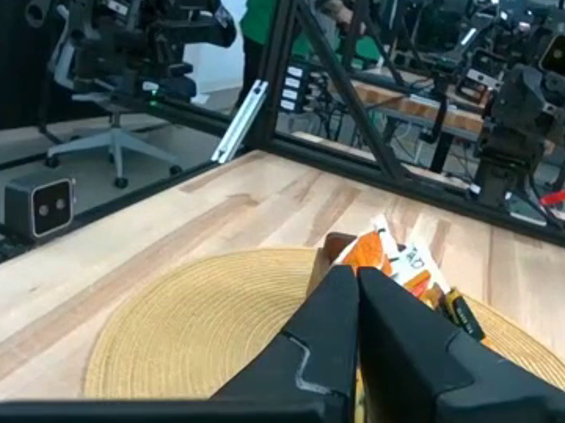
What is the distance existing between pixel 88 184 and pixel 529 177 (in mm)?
2400

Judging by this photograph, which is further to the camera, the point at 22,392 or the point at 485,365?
the point at 22,392

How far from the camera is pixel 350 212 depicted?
654 millimetres

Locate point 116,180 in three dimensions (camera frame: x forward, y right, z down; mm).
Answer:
(2805, -883, -165)

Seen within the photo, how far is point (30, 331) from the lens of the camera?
13.60 inches

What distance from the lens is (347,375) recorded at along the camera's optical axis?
2.48 inches

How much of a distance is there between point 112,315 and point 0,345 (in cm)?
7.1

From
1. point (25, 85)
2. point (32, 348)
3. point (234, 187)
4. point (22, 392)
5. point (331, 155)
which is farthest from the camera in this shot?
point (25, 85)

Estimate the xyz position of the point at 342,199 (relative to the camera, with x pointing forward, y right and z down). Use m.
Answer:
(0.693, 0.083, -0.016)

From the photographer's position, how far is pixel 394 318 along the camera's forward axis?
7.9 cm

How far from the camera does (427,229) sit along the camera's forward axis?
2.124 ft

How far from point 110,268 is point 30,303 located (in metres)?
0.073

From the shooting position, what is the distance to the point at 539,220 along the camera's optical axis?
73.6 cm

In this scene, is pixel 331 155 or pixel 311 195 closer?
pixel 311 195

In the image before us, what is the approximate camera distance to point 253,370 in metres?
0.064

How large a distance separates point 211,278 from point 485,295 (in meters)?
0.279

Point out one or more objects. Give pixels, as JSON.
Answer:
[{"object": "sachets", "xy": [385, 254]}]

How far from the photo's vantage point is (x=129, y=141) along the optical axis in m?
3.118
